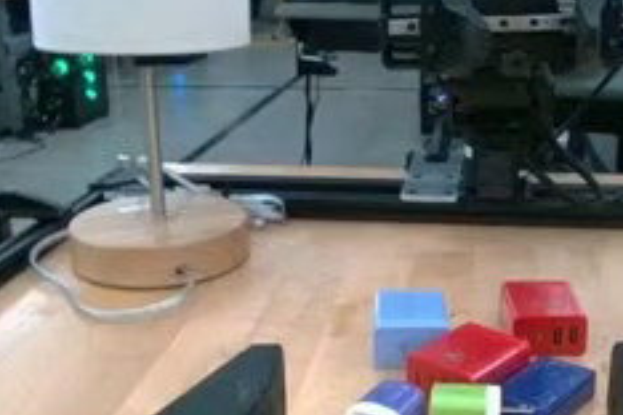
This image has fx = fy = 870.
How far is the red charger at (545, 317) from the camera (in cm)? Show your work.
Physical size ~ 5.0 cm
Opposite edges: (501, 317), (587, 317)
Size in pixels = 587 - 501 = 86 px
Depth = focal length * physical size / size in pixels = 870 * 5.0 / 86 = 50.6 cm
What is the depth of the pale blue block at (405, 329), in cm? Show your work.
Physical size ~ 4.3 cm
Opposite edges: (374, 329), (448, 329)
Size in pixels = 448 - 374 = 74 px
Depth = focal length * physical size / size in pixels = 870 * 4.3 / 74 = 50.6 cm
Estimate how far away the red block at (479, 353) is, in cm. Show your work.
Physical size ~ 6.6 cm
Opposite edges: (409, 359), (529, 350)
Size in pixels = sqrt((529 - 409)**2 + (359 - 350)**2) = 120 px
Depth = focal length * physical size / size in pixels = 870 * 6.6 / 120 = 47.9 cm
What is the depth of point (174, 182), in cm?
79.3
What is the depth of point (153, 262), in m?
0.63
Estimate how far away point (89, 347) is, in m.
0.55
